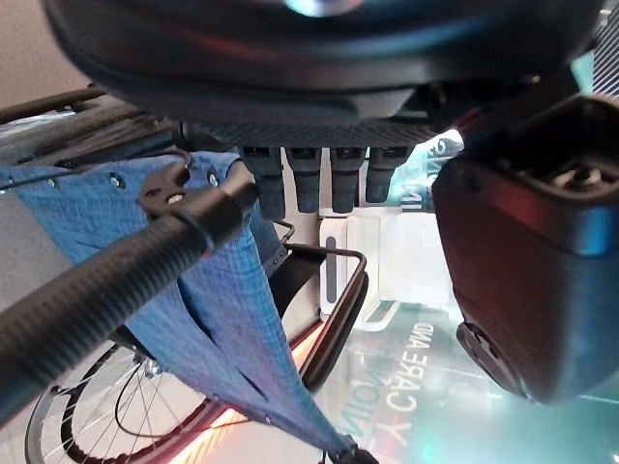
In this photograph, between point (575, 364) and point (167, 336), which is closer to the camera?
point (575, 364)

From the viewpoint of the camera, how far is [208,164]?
197 mm

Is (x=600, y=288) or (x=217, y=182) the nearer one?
(x=600, y=288)

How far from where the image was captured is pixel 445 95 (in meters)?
0.059

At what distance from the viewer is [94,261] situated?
0.362 ft

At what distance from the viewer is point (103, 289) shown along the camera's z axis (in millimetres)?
105

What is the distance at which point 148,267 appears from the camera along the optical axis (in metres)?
0.117

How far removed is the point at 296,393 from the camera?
30.2 cm

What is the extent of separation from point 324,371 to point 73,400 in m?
0.547

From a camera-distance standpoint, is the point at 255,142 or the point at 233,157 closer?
the point at 255,142

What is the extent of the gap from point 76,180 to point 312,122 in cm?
33.2

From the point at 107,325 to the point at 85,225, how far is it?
307 mm

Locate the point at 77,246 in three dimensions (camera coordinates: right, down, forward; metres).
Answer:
(-0.318, 0.005, 0.379)

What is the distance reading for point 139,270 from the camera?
11.5cm

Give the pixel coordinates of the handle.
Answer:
(107, 291)

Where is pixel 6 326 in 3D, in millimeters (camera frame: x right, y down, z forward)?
(-96, 25, 87)

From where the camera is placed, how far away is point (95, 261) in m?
0.110

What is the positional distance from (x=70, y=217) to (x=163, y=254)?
31.9 centimetres
